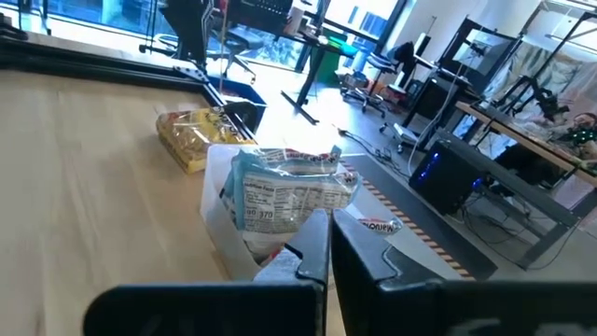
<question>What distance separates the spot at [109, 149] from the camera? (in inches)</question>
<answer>About 15.3 in</answer>
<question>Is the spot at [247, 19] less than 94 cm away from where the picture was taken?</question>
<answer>No</answer>
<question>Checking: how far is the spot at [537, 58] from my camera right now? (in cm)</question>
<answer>About 331.4 cm</answer>
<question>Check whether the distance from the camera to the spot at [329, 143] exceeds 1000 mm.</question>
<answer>Yes</answer>
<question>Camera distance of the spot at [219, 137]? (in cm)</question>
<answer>About 45.1 cm</answer>
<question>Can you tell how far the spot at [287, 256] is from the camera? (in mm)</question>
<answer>About 69 mm</answer>
